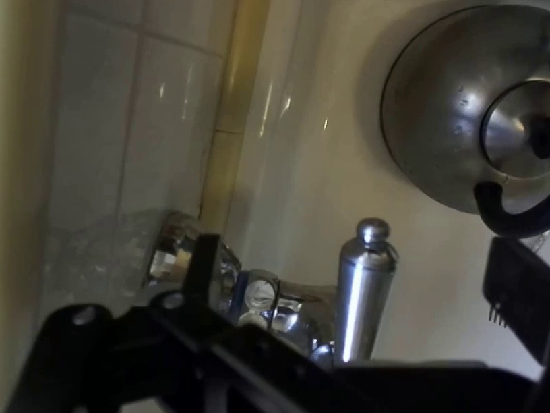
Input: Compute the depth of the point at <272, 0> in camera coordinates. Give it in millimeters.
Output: 343 millimeters
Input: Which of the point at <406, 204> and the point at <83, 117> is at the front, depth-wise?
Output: The point at <83, 117>
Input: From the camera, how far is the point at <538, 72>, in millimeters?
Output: 375 millimeters
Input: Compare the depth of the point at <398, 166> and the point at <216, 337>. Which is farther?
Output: The point at <398, 166>
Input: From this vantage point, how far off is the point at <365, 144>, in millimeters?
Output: 521 millimeters
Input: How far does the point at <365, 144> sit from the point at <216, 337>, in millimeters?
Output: 448 millimeters
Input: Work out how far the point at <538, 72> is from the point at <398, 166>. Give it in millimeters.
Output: 142 millimeters
